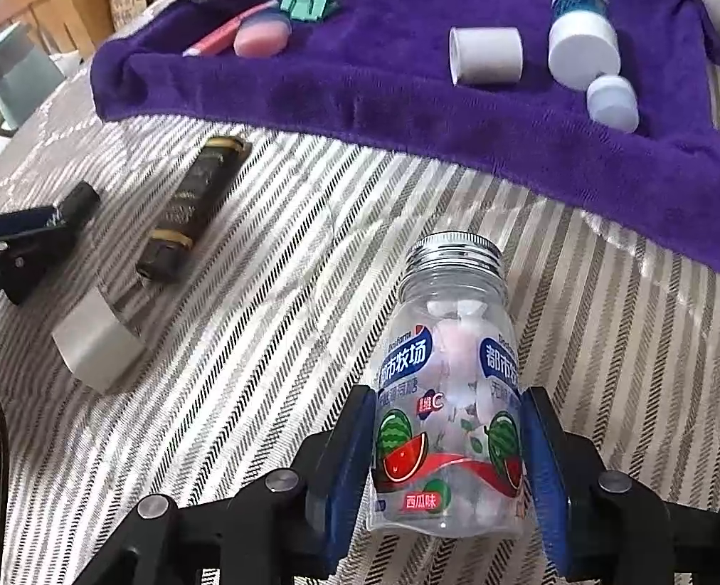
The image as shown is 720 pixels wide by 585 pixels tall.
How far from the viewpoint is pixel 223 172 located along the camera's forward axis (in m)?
0.194

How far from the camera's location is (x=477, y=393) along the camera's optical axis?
0.090 metres

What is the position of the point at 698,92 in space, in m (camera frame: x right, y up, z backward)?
(0.143, 0.090, -0.134)

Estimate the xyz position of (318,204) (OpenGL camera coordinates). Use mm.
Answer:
(-18, 36, -178)

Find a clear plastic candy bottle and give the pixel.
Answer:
[451, 408]

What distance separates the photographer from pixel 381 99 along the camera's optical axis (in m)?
0.162

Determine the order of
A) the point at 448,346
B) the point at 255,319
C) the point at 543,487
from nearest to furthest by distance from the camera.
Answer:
the point at 543,487, the point at 448,346, the point at 255,319

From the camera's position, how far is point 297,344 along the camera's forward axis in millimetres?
150

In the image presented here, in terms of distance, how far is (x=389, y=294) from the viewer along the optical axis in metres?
0.152

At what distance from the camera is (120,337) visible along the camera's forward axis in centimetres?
14.9

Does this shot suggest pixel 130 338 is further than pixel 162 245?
No

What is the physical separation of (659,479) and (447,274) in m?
0.093

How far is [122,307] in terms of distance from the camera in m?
0.175

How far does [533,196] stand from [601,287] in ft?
0.153

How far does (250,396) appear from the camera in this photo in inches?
5.70

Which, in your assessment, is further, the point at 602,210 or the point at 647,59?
the point at 647,59

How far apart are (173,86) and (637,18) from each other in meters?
0.296

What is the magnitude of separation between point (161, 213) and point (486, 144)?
154 millimetres
